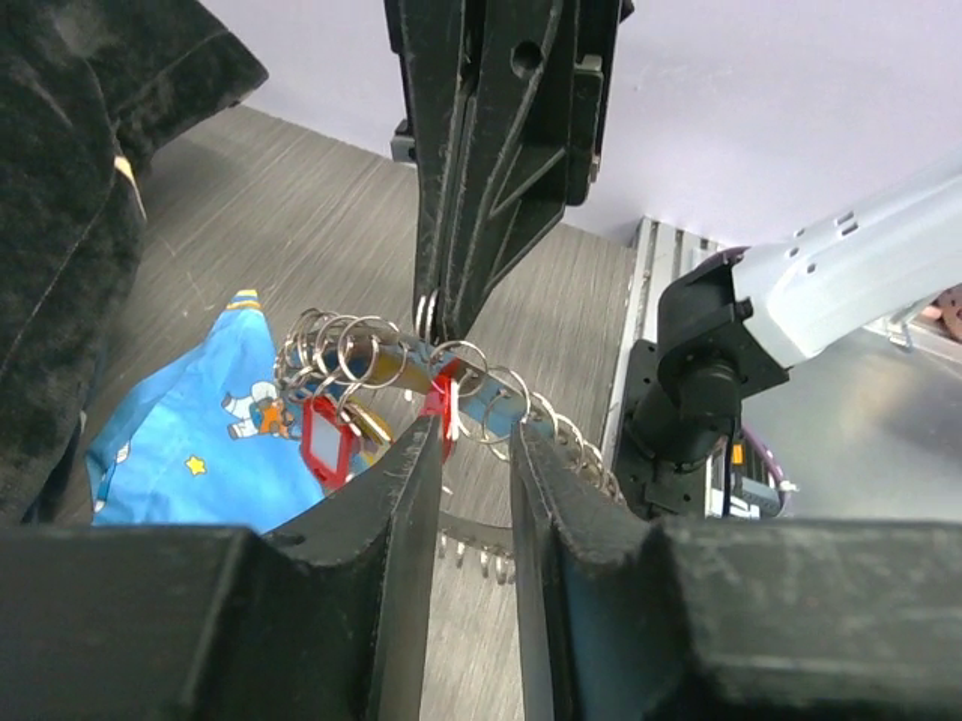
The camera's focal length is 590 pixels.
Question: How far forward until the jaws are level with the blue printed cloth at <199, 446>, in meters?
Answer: Close to 0.102 m.

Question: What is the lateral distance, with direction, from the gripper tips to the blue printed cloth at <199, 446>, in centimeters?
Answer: Approximately 16.7 cm left.

